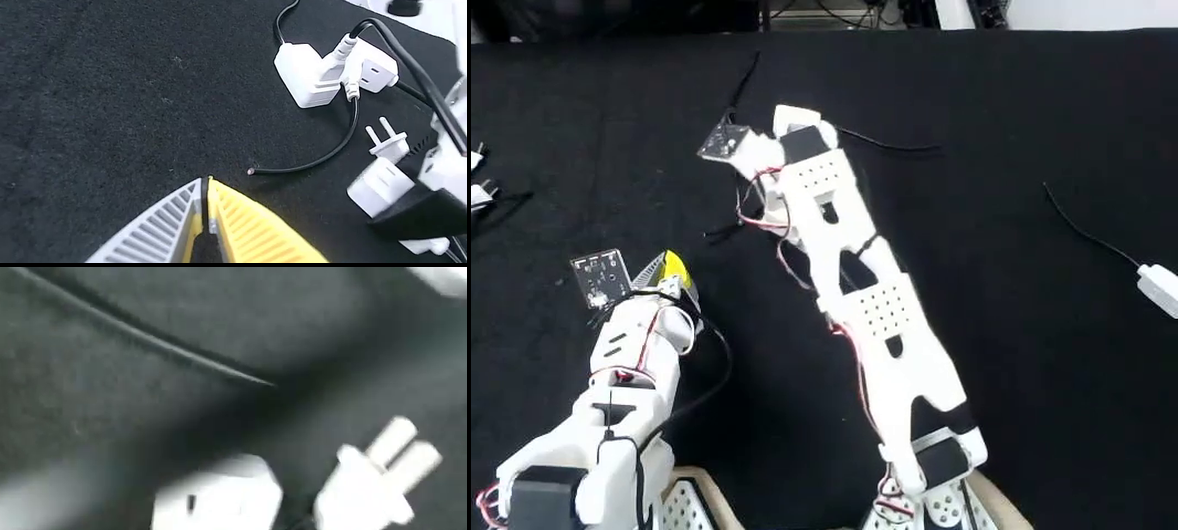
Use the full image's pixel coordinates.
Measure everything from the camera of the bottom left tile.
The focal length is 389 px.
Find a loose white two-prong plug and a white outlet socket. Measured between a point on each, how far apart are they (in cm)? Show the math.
Loose white two-prong plug: pixel (368, 492), depth ≈ 11.4 cm
White outlet socket: pixel (212, 527), depth ≈ 10.9 cm
Gap in the image plane ≈ 4.7 cm
Depth gap = 11.4 - 10.9 = 0.5 cm
Total distance = √(gap in the image plane² + depth gap²) = √(4.7² + 0.5²) = 4.7 cm
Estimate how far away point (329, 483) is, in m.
0.11
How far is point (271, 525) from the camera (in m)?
0.11
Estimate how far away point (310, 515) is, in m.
0.12
